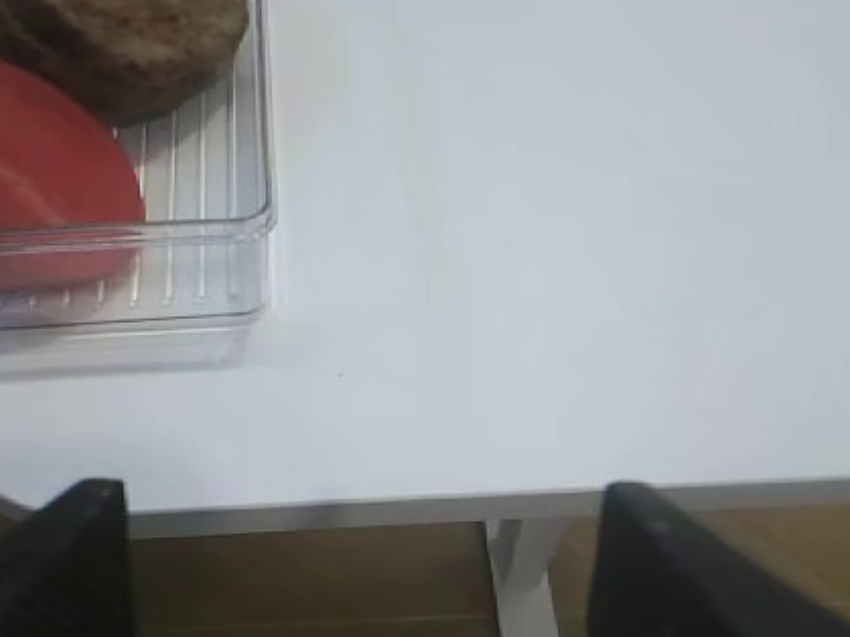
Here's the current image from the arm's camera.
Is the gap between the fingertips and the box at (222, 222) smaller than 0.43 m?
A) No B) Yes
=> B) Yes
